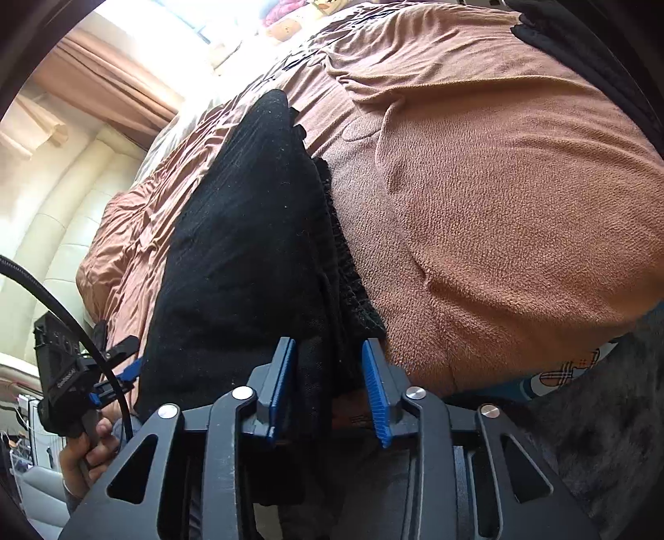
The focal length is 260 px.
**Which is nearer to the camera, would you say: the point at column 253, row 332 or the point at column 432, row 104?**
the point at column 253, row 332

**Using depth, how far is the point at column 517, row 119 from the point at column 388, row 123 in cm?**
11.8 centimeters

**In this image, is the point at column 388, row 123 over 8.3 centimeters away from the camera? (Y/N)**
Y

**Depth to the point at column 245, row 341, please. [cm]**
13.6 centimeters

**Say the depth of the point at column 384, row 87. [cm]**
23.6 centimeters

